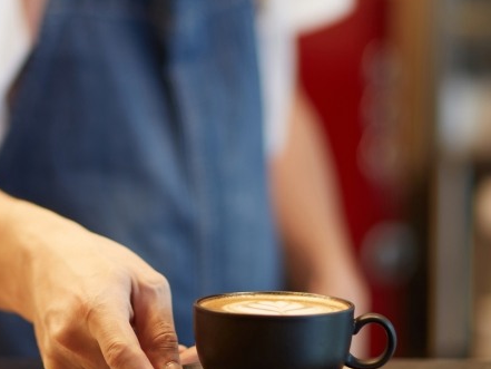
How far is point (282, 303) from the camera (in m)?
1.23
